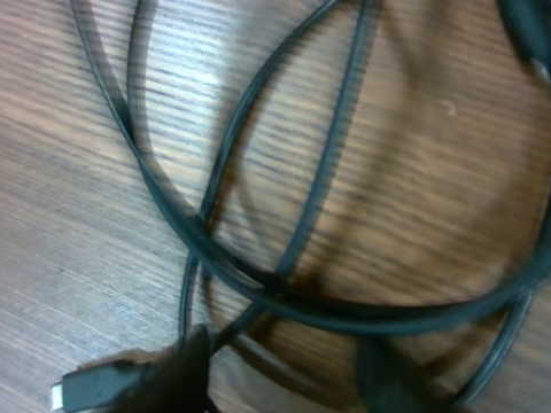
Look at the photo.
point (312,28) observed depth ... 10 centimeters
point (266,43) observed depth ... 10 centimeters
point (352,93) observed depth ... 10 centimeters
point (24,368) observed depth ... 13 centimeters
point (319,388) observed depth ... 10 centimeters
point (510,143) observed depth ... 9 centimeters
